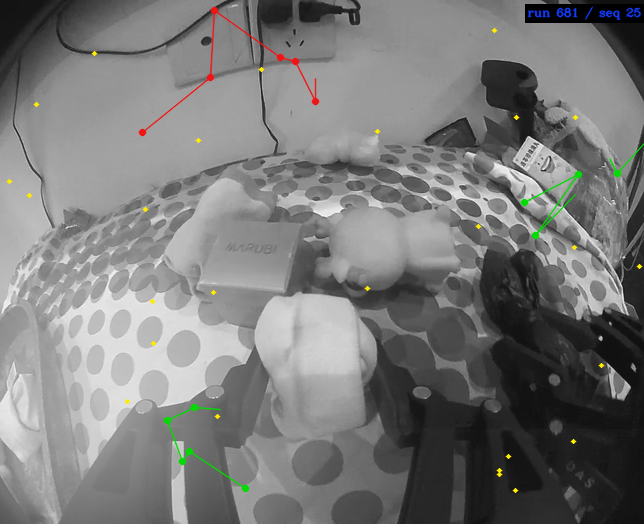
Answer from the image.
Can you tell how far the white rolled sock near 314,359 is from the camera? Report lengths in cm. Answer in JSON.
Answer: {"result_cm": 8.3}
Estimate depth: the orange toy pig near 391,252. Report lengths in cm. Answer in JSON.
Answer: {"result_cm": 12.3}
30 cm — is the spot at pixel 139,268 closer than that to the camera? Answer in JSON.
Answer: {"result": true}
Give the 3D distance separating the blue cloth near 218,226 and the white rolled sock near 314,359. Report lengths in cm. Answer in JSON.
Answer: {"result_cm": 9.9}
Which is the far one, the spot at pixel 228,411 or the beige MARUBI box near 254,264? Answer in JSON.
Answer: {"result": "beige MARUBI box near 254,264"}
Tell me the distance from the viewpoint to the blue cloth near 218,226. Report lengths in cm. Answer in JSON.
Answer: {"result_cm": 13.7}
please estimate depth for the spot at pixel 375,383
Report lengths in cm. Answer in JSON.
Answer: {"result_cm": 9.6}
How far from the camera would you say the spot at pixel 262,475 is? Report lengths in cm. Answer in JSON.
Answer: {"result_cm": 9.0}
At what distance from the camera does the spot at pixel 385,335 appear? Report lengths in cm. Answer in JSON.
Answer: {"result_cm": 13.3}
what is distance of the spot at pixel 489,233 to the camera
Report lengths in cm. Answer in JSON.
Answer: {"result_cm": 17.9}
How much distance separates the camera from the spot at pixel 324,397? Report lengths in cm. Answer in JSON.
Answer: {"result_cm": 8.1}
